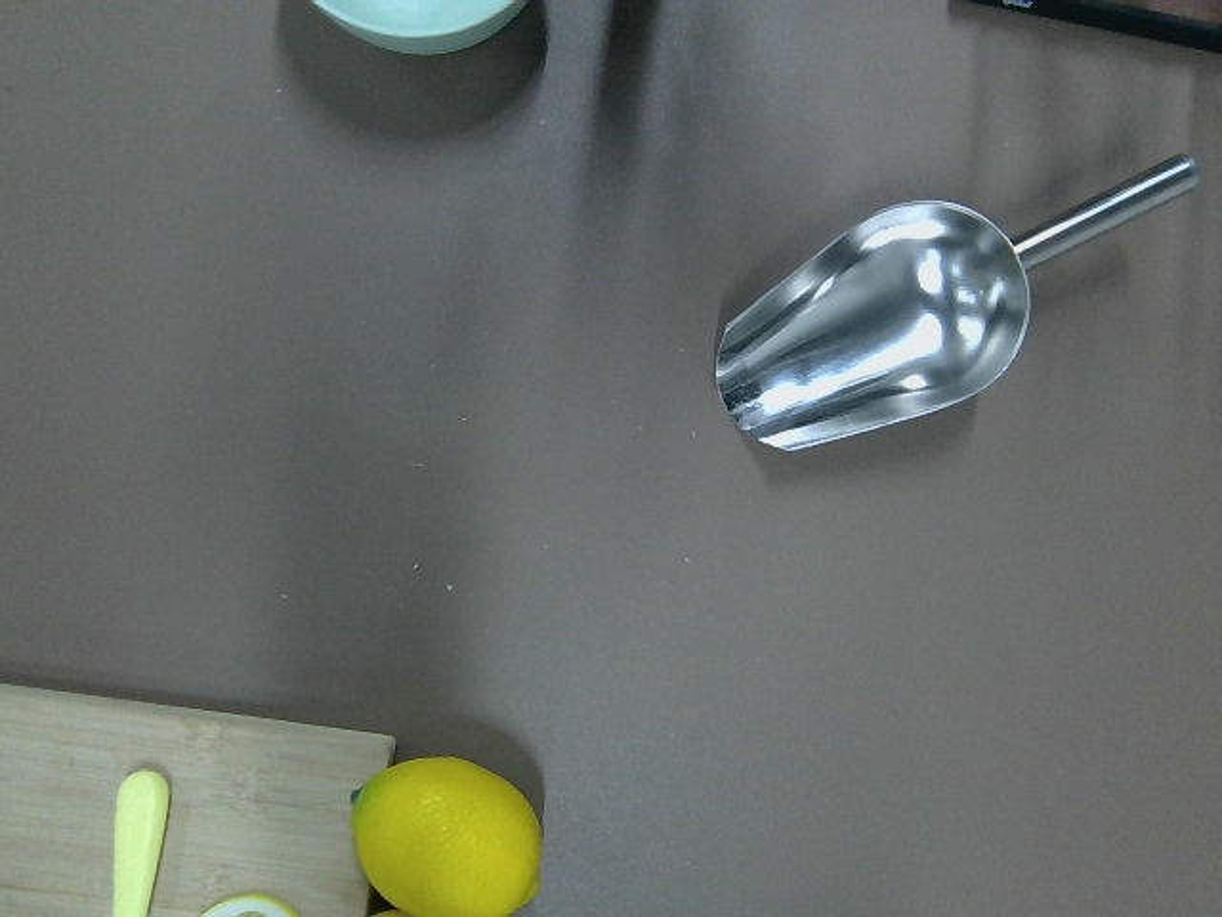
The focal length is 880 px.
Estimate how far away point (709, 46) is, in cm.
45.7
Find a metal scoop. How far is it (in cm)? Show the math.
Pixel: (902, 319)
Edge pixels: (932, 202), (992, 381)
Size in the image = √((992 − 932)² + (381 − 202)²) = 189 px
Real size ≈ 8.8 cm
Depth = focal length × real size / size in the image = 880 × 8.8 / 189 = 41.0 cm
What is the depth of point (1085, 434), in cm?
45.7
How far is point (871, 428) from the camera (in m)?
0.428
